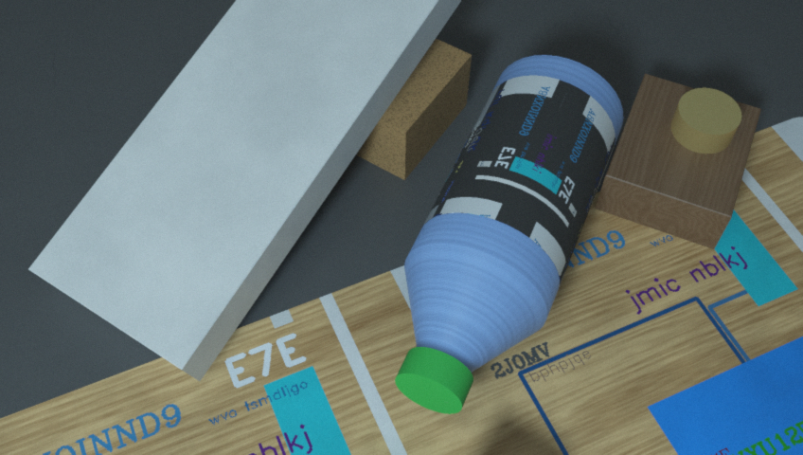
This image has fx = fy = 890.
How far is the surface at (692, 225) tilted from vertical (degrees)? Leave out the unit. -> 0
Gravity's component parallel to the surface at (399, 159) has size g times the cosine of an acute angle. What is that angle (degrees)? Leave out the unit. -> 0
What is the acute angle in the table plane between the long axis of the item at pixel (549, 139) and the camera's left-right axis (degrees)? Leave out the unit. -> 66
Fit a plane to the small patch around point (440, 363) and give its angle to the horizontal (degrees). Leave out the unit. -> 6
